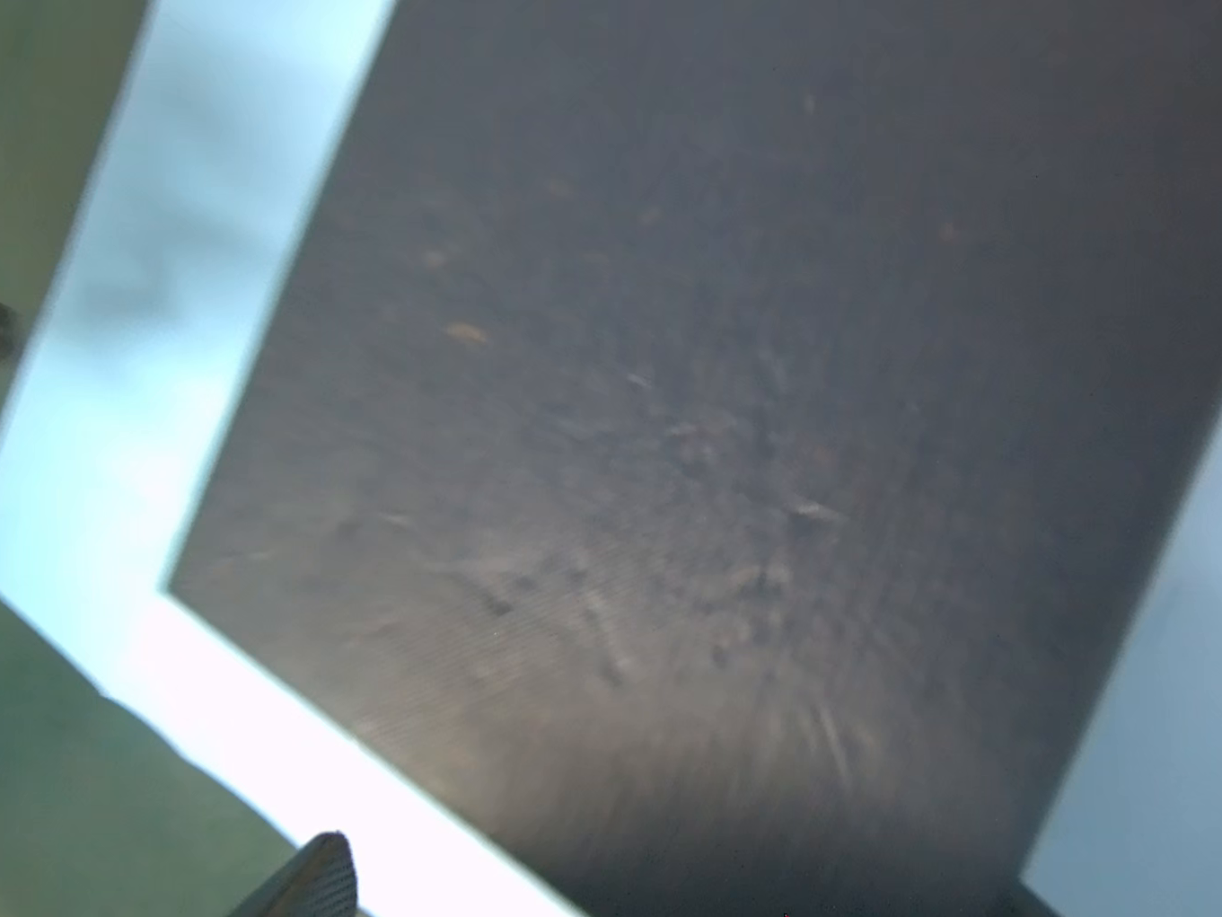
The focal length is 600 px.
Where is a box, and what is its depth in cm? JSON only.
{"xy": [725, 420], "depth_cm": 8.4}
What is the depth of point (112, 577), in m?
0.227
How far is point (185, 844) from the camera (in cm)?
20.2
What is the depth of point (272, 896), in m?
0.076
